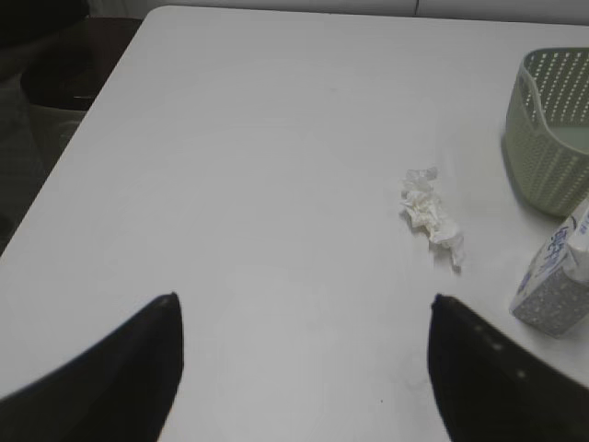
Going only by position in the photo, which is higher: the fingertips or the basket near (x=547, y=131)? the basket near (x=547, y=131)
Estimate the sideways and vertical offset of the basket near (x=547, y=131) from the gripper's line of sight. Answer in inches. right by 7.7; up by 0.1
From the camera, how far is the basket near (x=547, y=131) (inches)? 14.3
